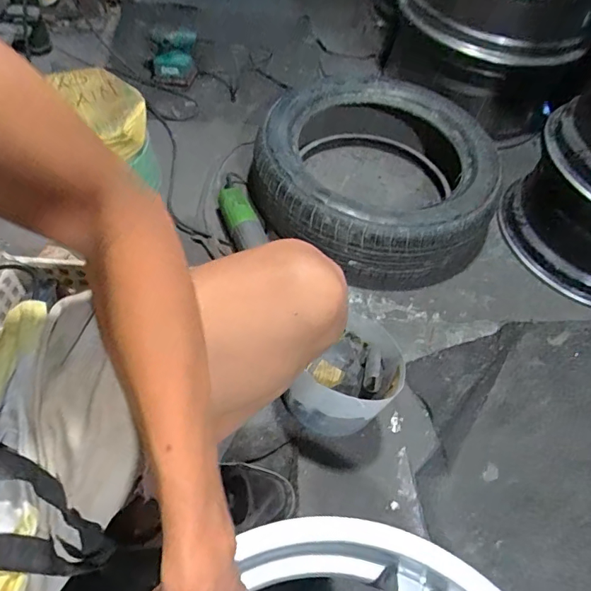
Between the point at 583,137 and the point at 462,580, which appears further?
the point at 583,137

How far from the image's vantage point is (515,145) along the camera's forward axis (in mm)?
1356

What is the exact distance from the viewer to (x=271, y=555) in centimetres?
43.5

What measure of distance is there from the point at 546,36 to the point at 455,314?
2.368 feet

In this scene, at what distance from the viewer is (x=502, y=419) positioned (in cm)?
79.3

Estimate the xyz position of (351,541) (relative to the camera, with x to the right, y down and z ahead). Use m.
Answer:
(0.053, 0.233, 0.441)

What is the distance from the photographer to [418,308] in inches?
35.98

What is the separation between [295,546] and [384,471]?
1.013ft

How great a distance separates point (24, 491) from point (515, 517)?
66.2 centimetres

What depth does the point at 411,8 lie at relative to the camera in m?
1.333

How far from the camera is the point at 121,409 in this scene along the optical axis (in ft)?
1.219

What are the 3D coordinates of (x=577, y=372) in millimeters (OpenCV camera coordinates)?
(531, 145, 877)

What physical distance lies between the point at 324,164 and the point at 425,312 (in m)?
0.515

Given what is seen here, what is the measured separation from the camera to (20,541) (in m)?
0.327

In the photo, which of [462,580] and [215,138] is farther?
[215,138]

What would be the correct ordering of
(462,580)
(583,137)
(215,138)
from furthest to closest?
(215,138), (583,137), (462,580)

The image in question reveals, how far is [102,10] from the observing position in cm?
139.2

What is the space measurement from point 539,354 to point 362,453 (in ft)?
1.345

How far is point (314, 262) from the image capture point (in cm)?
38.3

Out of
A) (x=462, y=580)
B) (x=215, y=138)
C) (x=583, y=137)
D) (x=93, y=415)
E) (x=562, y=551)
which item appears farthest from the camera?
(x=215, y=138)

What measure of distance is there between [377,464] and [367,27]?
1.687m

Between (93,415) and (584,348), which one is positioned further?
(584,348)

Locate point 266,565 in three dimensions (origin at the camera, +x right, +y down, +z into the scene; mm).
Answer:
(-28, 262, 451)
